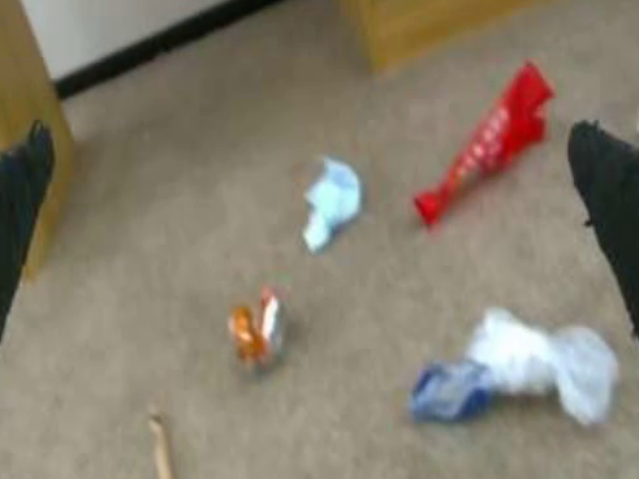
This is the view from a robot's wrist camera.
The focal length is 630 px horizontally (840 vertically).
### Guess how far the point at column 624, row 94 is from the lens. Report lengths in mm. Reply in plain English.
Roughly 883 mm from the viewpoint.

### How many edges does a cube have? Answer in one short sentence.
A cube has 12 edges.

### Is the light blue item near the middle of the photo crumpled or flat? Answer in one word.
Crumpled

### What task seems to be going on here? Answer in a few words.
Picking up litter from the floor

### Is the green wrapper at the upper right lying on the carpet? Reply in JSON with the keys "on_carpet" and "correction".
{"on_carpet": true, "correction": "The wrapper at the upper right is red, not green."}

